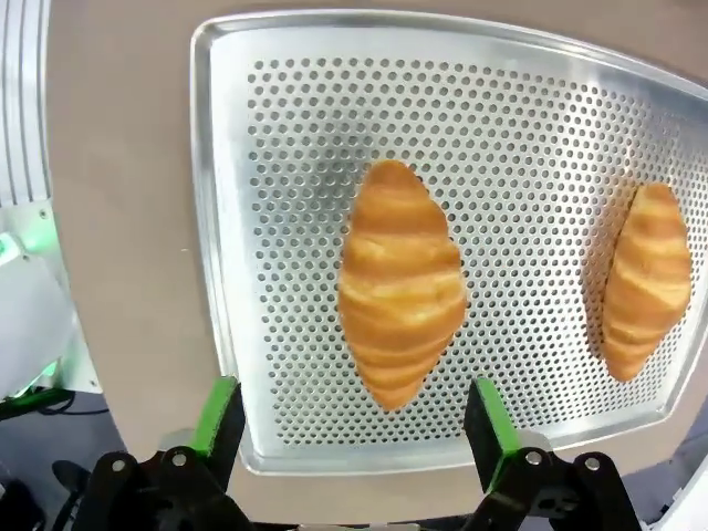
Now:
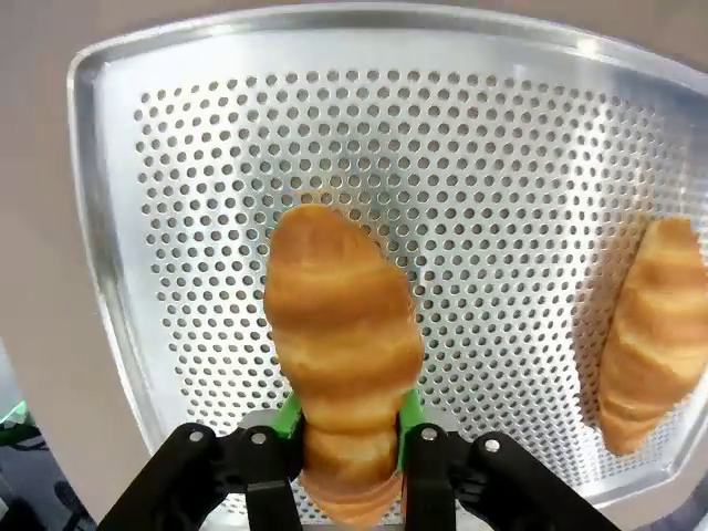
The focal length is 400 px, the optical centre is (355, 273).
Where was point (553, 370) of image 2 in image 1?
[567, 301]
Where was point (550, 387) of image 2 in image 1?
[564, 317]
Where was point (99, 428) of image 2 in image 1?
[167, 365]
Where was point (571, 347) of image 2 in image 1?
[580, 283]
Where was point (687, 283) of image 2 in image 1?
[669, 232]
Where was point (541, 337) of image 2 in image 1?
[557, 274]
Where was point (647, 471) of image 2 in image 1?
[642, 411]
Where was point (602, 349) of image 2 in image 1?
[605, 286]
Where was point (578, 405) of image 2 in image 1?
[585, 335]
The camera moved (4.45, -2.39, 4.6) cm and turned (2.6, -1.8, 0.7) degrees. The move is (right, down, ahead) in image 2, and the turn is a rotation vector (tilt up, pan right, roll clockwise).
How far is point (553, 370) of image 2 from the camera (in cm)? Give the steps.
In image 1: (567, 301)
Lens distortion: too large to triangulate
Depth by eye ≈ 19.5 cm
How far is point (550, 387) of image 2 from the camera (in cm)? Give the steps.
In image 1: (564, 317)
Lens distortion: too large to triangulate
Depth by eye ≈ 19.9 cm
